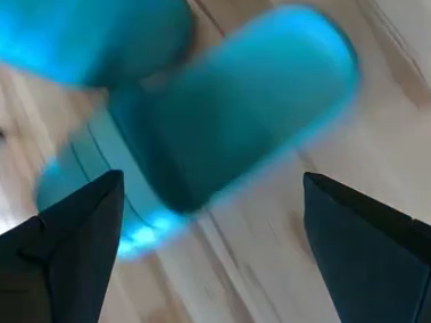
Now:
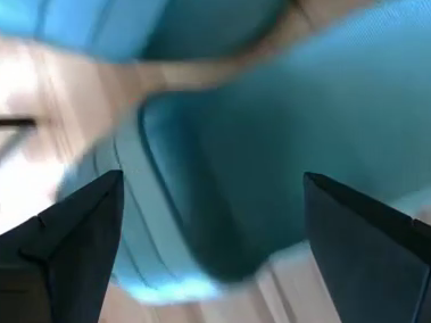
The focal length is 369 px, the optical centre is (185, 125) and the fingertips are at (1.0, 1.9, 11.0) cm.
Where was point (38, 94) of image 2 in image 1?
[6, 108]
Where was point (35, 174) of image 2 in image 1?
[8, 185]
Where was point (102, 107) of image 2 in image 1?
[72, 120]
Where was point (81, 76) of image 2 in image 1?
[47, 92]
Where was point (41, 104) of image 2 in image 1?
[10, 117]
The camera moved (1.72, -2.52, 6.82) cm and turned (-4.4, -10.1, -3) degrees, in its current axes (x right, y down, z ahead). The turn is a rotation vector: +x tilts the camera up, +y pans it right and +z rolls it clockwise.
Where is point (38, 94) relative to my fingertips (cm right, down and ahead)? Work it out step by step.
Match in image 1: (6, 108)
Lens distortion: small
With the camera's turn undone = (6, 108) rotated by (4.4, 10.1, 3) degrees = (82, 74)
Shift in x = 82 - 38 = 44 px
Pixels from centre = 82 - 185 = -103 px
Depth = (focal length * move right - pixels from centre * move ahead) / shift = (369 * 1.72 - (-103) * 6.82) / 44 = (634.68 - (-702.46)) / 44 = 1337.14 / 44 = 30.4 cm
Right of the camera ≈ -12.3 cm
Down from the camera ≈ -2.6 cm
Offset = (right, down, depth) - fingertips = (-12.3, -2.6, 30.4) - (1.0, 1.9, 11.0) = (-13.3, -4.5, 19.4) cm
Between the fingers? no
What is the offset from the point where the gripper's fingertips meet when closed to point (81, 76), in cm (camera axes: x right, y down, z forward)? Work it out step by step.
Match in image 1: (47, 92)
Lens distortion: small
With the camera's turn undone = (47, 92) rotated by (4.4, 10.1, 3) degrees = (119, 60)
Shift in x = 119 - 81 = 38 px
Pixels from centre = 119 - 185 = -66 px
Depth = (focal length * move right - pixels from centre * move ahead) / shift = (369 * 1.72 - (-66) * 6.82) / 38 = (634.68 - (-450.12)) / 38 = 1084.8 / 38 = 28.5 cm
Right of the camera = (x - centre x) * depth / focal length = (81 - 185) * 28.5 / 369 = -8.0 cm
Down from the camera = (y - centre y) * depth / focal length = (76 - 125) * 28.5 / 369 = -3.8 cm
Offset = (right, down, depth) - fingertips = (-8.0, -3.8, 28.5) - (1.0, 1.9, 11.0) = (-9.0, -5.7, 17.5) cm
Between the fingers? no
